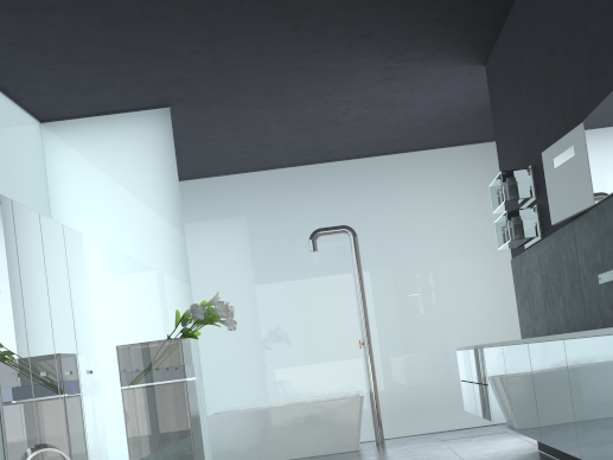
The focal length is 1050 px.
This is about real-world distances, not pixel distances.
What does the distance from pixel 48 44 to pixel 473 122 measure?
613 cm

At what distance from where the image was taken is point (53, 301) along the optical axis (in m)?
8.53

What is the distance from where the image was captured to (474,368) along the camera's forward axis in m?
7.97

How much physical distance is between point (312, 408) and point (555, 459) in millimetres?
4207

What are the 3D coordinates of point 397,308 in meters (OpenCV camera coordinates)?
(1.22, 1.05, 13.93)

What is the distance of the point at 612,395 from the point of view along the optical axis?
3.82 metres

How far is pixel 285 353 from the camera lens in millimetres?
13923

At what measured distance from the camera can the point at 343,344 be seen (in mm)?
13908

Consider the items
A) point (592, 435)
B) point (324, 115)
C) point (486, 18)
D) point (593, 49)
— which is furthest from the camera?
point (324, 115)

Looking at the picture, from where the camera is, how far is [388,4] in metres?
8.25

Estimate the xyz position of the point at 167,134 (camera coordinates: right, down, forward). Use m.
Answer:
(-1.35, -0.92, 10.42)

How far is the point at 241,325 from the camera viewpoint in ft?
45.9

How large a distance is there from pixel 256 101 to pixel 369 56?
1551 millimetres

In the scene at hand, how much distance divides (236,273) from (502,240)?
5591 mm

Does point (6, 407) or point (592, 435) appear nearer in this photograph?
point (592, 435)

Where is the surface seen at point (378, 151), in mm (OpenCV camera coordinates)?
(959, -1036, 13945)

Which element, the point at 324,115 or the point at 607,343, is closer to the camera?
the point at 607,343

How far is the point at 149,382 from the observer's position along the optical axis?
933 centimetres

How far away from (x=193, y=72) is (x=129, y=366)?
2.66 metres

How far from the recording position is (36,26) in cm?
786

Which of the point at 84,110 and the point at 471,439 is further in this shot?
the point at 471,439

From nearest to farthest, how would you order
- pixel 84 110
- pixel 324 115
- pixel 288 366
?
pixel 84 110 < pixel 324 115 < pixel 288 366

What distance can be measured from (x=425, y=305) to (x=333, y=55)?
211 inches
